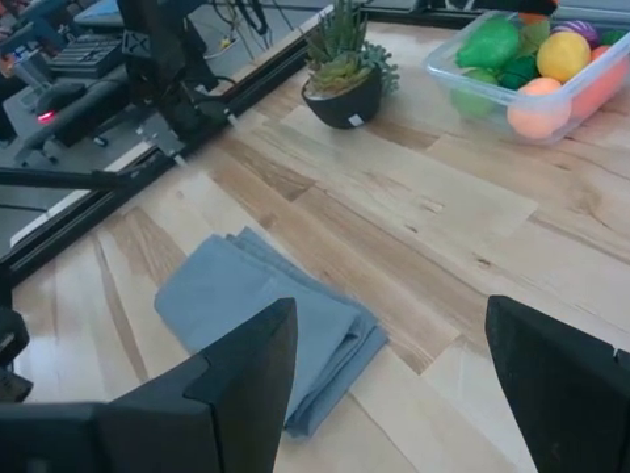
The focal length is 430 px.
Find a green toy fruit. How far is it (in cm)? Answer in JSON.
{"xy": [488, 47], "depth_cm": 42.8}
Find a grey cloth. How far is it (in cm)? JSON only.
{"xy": [235, 276], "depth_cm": 42.1}
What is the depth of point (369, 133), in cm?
52.9
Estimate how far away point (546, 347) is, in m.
0.08
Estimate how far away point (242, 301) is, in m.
0.40
